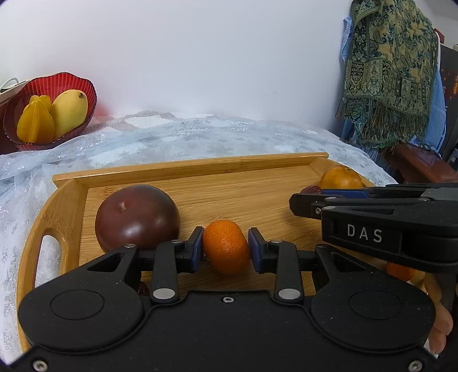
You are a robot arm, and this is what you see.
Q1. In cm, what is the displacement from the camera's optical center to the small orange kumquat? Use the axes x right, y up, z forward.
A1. (0.0, -4.0, 12.4)

